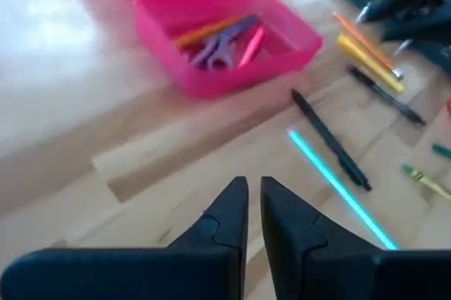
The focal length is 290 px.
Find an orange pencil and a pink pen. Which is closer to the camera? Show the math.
Orange pencil: pixel (381, 57), depth ≈ 48.4 cm
Pink pen: pixel (252, 48), depth ≈ 35.1 cm
Comparison: 35.1 < 48.4
Closer: pink pen
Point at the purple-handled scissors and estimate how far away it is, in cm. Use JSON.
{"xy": [214, 54], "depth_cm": 32.8}
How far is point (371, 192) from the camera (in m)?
0.30
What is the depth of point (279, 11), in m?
0.42
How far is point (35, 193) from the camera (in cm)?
19.3
